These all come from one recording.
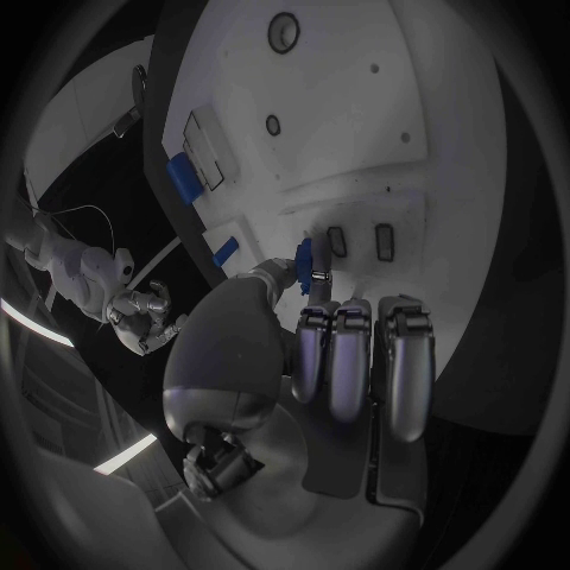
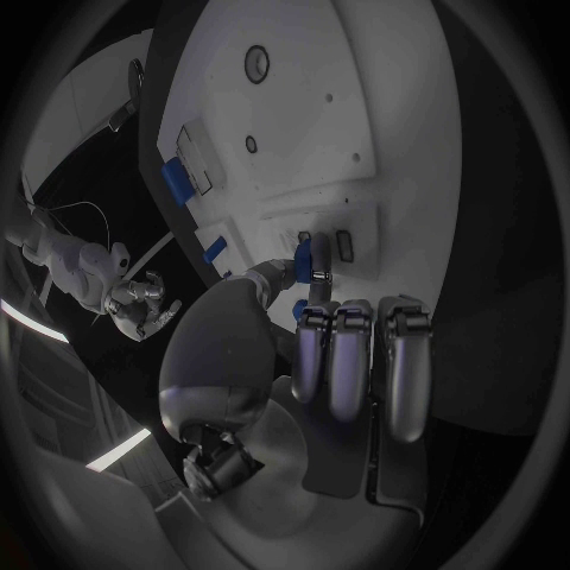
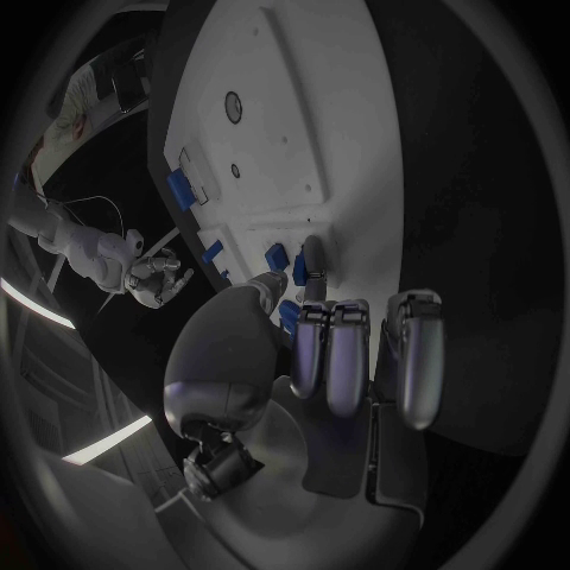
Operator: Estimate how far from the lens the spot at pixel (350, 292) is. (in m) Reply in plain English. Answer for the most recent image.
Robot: From the lens, the spot at pixel (350, 292) is about 0.148 m away.
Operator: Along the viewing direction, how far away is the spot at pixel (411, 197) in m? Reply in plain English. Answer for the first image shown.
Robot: The picture puts the spot at pixel (411, 197) at a depth of 0.069 m.
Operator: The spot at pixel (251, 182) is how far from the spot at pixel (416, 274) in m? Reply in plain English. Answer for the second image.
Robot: The real-world distance between the spot at pixel (416, 274) and the spot at pixel (251, 182) is approximately 0.154 m.
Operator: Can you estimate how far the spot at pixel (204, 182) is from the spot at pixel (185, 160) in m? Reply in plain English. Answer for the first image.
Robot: The spot at pixel (185, 160) and the spot at pixel (204, 182) are 0.054 m apart.
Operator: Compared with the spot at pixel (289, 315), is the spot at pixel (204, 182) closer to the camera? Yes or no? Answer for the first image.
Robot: yes
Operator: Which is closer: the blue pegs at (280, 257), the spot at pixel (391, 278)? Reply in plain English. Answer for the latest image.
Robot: Weighing the blue pegs at (280, 257) against the spot at pixel (391, 278) for camera distance, the nearer is the spot at pixel (391, 278).
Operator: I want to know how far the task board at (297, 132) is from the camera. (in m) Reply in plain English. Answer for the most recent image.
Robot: The camera's distance to the task board at (297, 132) comes out to 0.082 m.
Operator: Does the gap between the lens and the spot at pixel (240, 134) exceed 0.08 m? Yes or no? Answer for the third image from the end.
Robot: yes
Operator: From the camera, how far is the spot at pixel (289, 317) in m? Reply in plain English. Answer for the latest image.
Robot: The estimated depth of the spot at pixel (289, 317) from the camera is 0.244 m.
